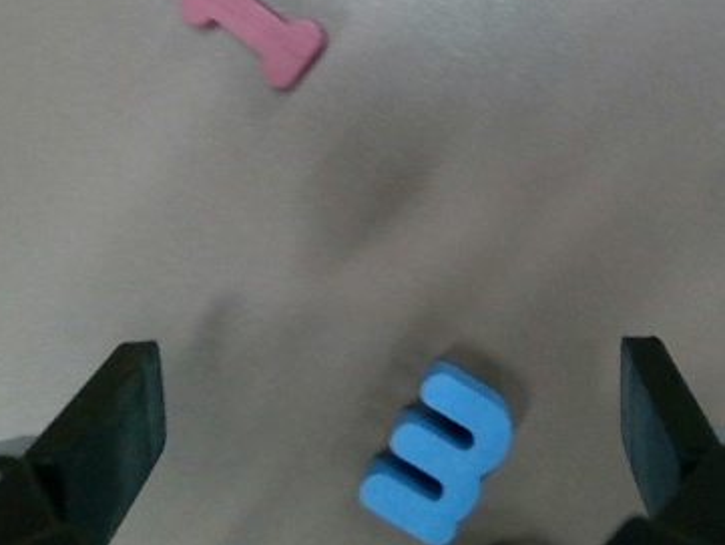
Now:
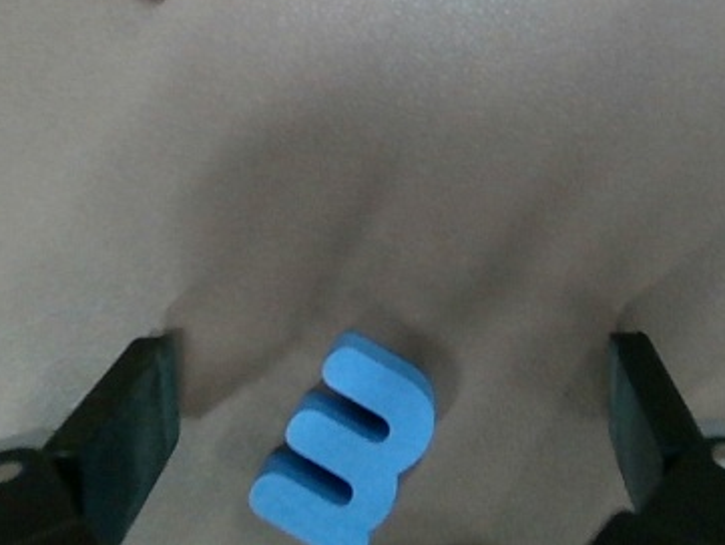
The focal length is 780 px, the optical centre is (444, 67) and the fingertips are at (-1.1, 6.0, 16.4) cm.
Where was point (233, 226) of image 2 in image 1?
[347, 272]
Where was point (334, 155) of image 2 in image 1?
[428, 216]
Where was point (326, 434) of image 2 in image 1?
[422, 442]
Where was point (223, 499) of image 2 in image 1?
[333, 495]
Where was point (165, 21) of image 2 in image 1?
[296, 107]
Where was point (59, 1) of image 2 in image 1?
[210, 89]
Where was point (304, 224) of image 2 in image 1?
[404, 271]
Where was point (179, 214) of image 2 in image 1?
[302, 261]
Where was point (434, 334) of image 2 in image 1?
[509, 363]
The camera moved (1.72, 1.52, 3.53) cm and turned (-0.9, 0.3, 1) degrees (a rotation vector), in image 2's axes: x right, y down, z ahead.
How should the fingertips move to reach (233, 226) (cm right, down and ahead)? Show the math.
Match in image 1: (347, 272)
Lens distortion: small
Corrected for the turn = (347, 272) rotated by (0.9, -0.3, -1) degrees = (347, 261)
Parallax in x = 347 - 233 = 114 px
Pixels from centre = 347 - 444 = -97 px
Depth = (focal length × move right - pixels from centre × move ahead) / parallax = (780 × 1.72 - (-97) × 3.53) / 114 = (1341.6 - (-342.41)) / 114 = 1684.01 / 114 = 14.8 cm
Right of the camera = (x - centre x) × depth / focal length = (233 - 444) × 14.8 / 780 = -4.0 cm
Down from the camera = (y - centre y) × depth / focal length = (226 - 67) × 14.8 / 780 = 3.0 cm
Offset = (right, down, depth) - fingertips = (-4.0, 3.0, 14.8) - (-1.1, 6.0, 16.4) = (-2.9, -3.0, -1.6) cm
Between the fingers? no
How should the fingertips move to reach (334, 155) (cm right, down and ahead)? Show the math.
Match in image 1: (428, 216)
Lens distortion: small
Corrected for the turn = (428, 216) rotated by (0.9, -0.3, -1) degrees = (426, 204)
Parallax in x = 426 - 334 = 92 px
Pixels from centre = 426 - 444 = -18 px
Depth = (focal length × move right - pixels from centre × move ahead) / parallax = (780 × 1.72 - (-18) × 3.53) / 92 = (1341.6 - (-63.54)) / 92 = 1405.14 / 92 = 15.3 cm
Right of the camera = (x - centre x) × depth / focal length = (334 - 444) × 15.3 / 780 = -2.2 cm
Down from the camera = (y - centre y) × depth / focal length = (155 - 67) × 15.3 / 780 = 1.7 cm
Offset = (right, down, depth) - fingertips = (-2.2, 1.7, 15.3) - (-1.1, 6.0, 16.4) = (-1.1, -4.3, -1.1) cm
Between the fingers? no
